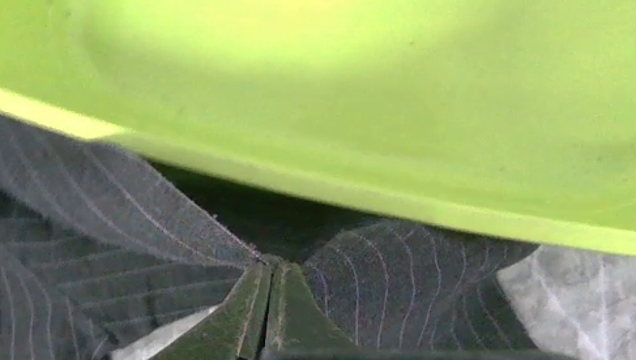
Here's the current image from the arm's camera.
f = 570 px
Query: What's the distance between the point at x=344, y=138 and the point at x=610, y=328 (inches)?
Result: 5.9 in
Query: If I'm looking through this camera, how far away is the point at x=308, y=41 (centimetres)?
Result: 28.9 cm
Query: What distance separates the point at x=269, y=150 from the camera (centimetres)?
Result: 27.6 cm
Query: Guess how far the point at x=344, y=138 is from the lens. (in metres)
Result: 0.280 m
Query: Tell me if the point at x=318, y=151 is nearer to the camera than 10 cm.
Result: no
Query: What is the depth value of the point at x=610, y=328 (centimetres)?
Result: 25.7 cm
